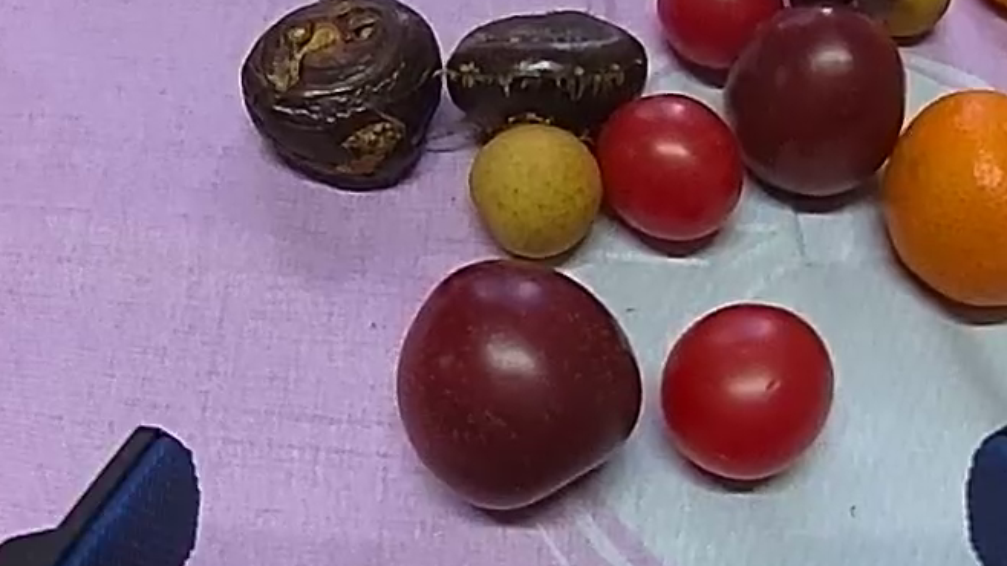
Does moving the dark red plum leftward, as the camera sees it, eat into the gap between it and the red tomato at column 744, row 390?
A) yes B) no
B

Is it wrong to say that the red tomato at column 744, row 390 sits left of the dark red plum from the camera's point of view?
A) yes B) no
A

